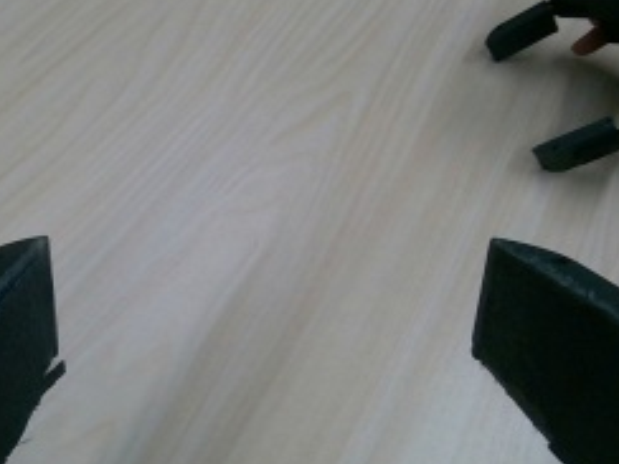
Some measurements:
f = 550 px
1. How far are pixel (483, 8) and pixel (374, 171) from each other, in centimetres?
about 18.6 cm
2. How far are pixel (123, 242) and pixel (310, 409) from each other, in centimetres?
about 12.3 cm
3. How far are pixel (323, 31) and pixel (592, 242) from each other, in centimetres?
about 21.1 cm
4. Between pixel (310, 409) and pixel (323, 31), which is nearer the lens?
pixel (310, 409)
